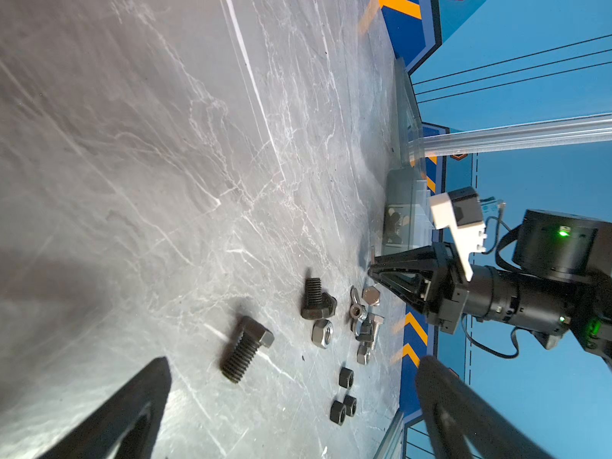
Q1. I'd like the distance from the camera to the point at x=122, y=349. Answer in mm. A rough figure will do. Digits only.
A1. 110

Q2. What's the distance to the point at x=77, y=90 from the camera position (mm)? A rough figure will do. Digits only.
A2. 91

Q3. Tell me the distance from the viewpoint to the point at x=412, y=36. Answer in mm. A rough figure will do. Digits only.
A3. 457

Q4. what is distance of the point at x=342, y=279 to the camera
Answer in mm. A rough figure will do. Digits only.
A4. 318

Q5. Is the point at x=415, y=339 more distant from the camera than 2000 mm?
A5. No.

Q6. Compute the depth of the point at x=313, y=269 in camera coordinates. Answer in mm. A rough figure will do. Digits only.
A6. 253

Q7. How far do you reckon the point at x=313, y=269 is from the point at x=415, y=339 (mm)? A rough figure will do. Digits only.
A7. 647

